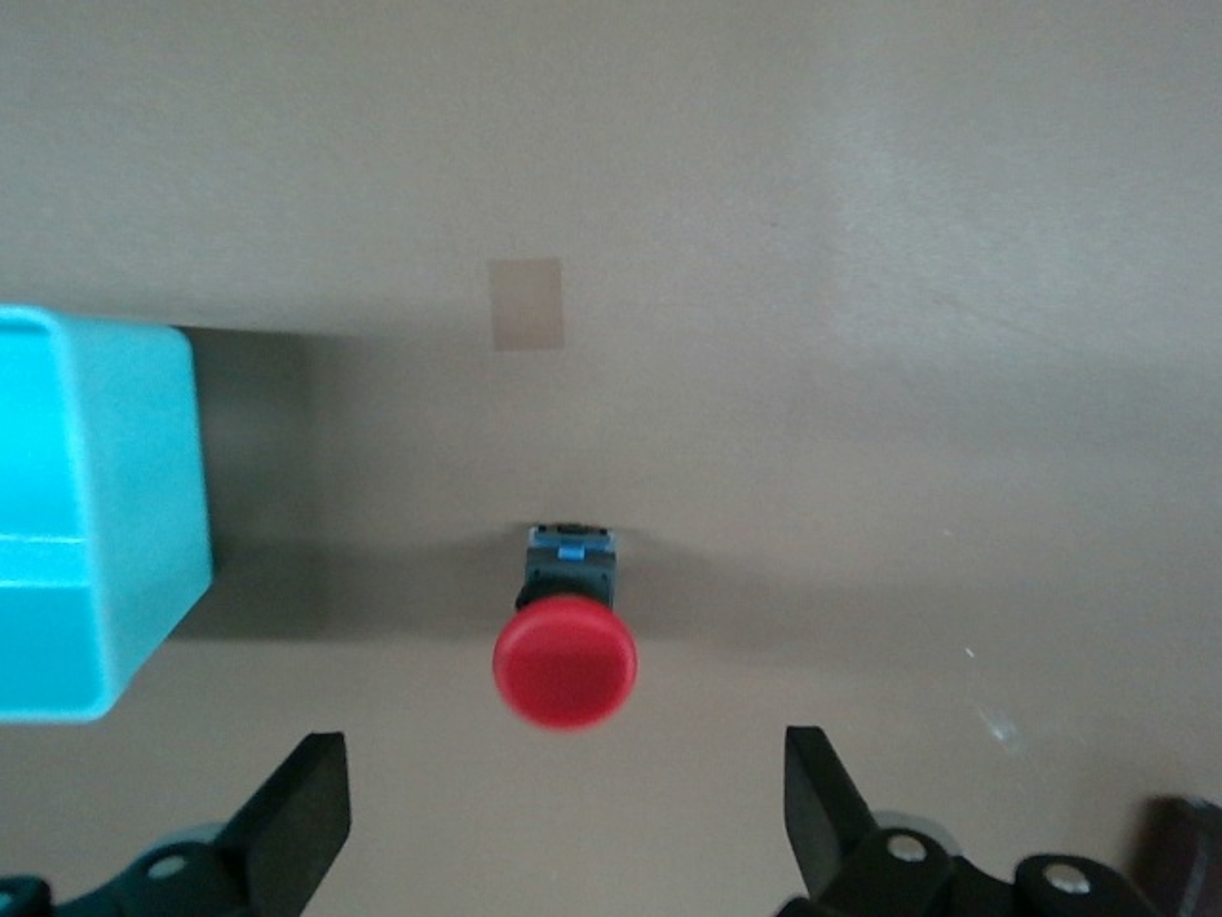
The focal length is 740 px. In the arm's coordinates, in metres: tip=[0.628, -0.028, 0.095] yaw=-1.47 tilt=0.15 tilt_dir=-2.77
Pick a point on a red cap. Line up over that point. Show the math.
Red cap: at (566, 654)
Where the gripper would land: (573, 672)
Offset right in the image ≈ -0.002 m
Offset up in the image ≈ 0.005 m
Image right, in the arm's axes = (cos(yaw), sin(yaw)) = (cos(-1.47), sin(-1.47)) = (0.101, -0.995)
Image up, in the arm's axes = (-sin(yaw), cos(yaw)) = (0.995, 0.101)
Move = offset right · image right + offset up · image up = -0.002 · (0.101, -0.995) + 0.005 · (0.995, 0.101) = (0.005, 0.002) m
Target = tip + move = (0.628, -0.028) + (0.005, 0.002) = (0.633, -0.026) m
Distance to move = √(0.005² + 0.002²) = 0.005 m
Lined up before the move (within 0.02 m)? 0.005 < 0.02, so yes
